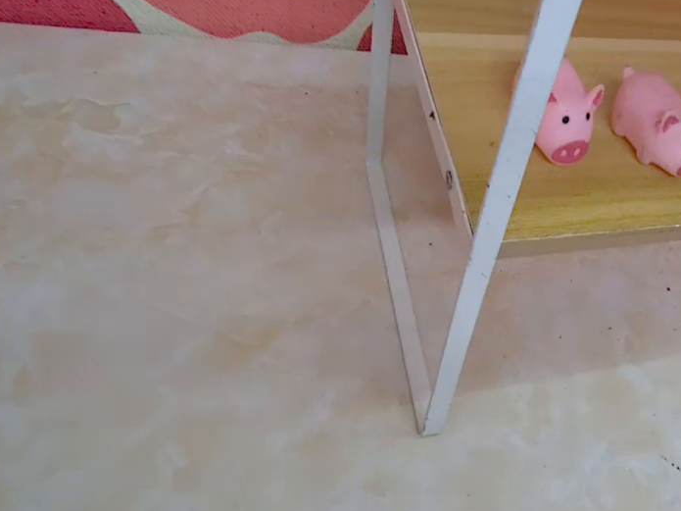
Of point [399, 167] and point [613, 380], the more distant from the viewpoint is point [399, 167].
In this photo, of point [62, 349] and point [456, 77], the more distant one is point [62, 349].
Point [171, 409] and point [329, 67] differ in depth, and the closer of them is point [171, 409].
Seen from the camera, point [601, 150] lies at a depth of 284 millimeters.
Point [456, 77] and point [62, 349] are 255 millimeters apart.
